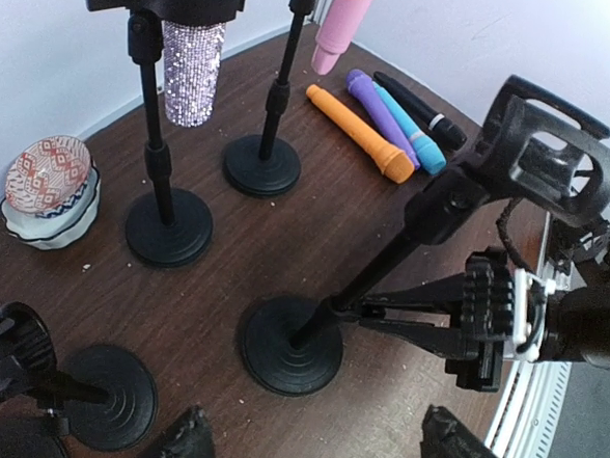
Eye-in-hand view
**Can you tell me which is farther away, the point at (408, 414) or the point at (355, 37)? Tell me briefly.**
The point at (355, 37).

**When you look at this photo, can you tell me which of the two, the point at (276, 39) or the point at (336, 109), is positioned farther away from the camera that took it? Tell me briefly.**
The point at (276, 39) is further.

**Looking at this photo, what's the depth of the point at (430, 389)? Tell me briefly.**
Around 376 millimetres.

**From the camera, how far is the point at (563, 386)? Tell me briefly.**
I'd say 411 millimetres.

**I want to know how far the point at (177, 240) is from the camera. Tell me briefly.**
The point at (177, 240) sits about 387 millimetres away.

